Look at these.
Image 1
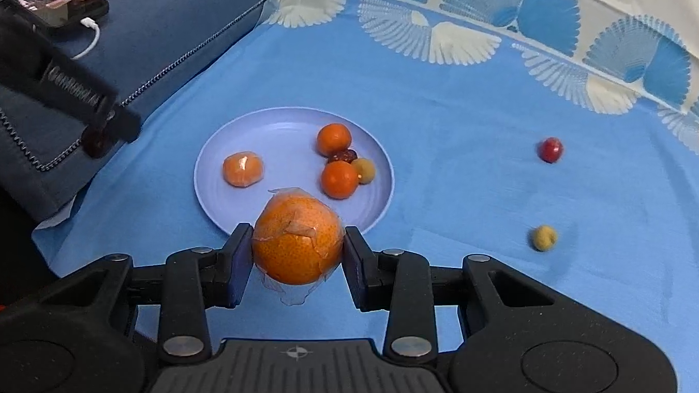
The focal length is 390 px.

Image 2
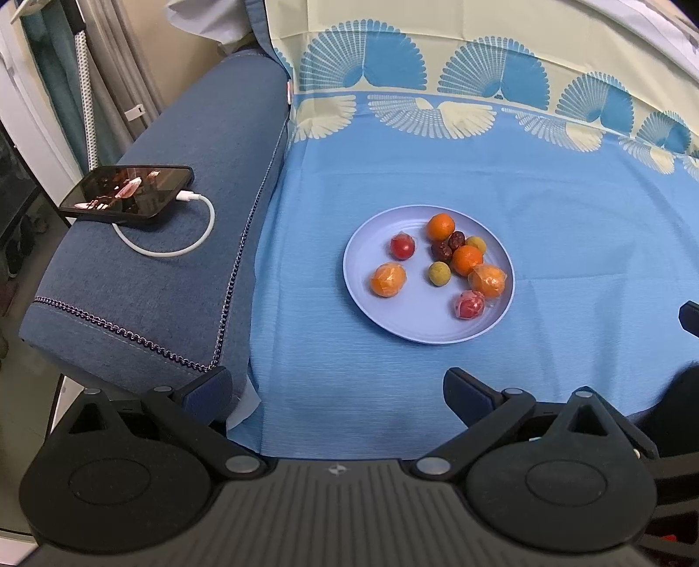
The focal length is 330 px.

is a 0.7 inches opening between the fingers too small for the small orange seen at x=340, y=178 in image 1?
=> Yes
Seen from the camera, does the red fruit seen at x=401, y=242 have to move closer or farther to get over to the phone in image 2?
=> Closer
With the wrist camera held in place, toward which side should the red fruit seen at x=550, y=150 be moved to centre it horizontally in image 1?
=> Left
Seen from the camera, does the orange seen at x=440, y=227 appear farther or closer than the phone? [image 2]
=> Farther
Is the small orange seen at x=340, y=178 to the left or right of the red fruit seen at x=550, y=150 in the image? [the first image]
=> Left
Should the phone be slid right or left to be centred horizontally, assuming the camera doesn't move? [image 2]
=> Right
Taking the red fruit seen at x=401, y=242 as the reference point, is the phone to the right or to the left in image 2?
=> Left
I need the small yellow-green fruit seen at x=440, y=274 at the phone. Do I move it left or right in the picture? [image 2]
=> Left
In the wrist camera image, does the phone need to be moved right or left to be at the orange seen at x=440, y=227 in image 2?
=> Right
